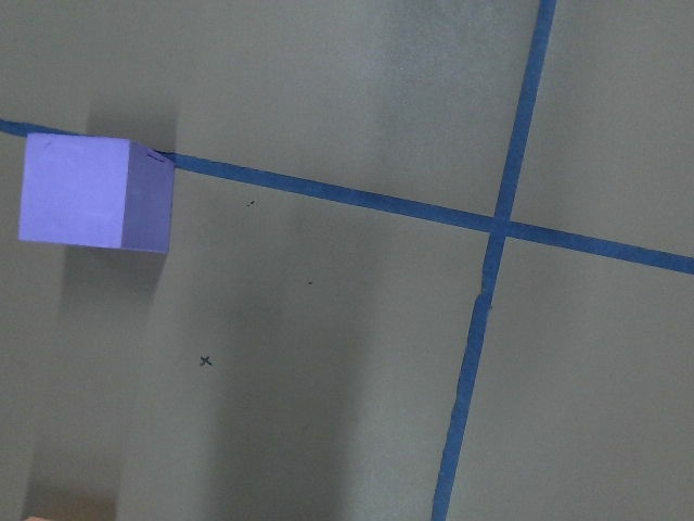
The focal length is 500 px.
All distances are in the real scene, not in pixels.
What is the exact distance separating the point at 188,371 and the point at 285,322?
72mm

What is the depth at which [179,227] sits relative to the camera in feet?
1.082

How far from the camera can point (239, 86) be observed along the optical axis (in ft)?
1.081

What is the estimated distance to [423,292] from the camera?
0.319m

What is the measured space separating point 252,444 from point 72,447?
12.1 cm

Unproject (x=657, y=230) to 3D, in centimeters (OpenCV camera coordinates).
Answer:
(19.2, -1.7, 31.1)

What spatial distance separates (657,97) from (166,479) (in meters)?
0.396

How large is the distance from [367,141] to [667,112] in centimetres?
18.8

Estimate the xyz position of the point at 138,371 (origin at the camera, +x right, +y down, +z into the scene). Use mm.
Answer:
(-138, 74, 329)

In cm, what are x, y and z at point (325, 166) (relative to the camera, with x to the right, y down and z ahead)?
(-1.5, -6.0, 32.5)

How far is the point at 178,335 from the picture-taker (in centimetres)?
32.8

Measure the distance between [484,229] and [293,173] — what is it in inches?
5.02

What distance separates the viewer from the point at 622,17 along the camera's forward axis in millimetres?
315

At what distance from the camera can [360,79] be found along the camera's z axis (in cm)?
32.5

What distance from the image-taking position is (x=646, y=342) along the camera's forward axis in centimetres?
31.0

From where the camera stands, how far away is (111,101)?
0.335 metres

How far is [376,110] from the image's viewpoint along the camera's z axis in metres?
0.323

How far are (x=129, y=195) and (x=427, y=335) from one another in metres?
0.195
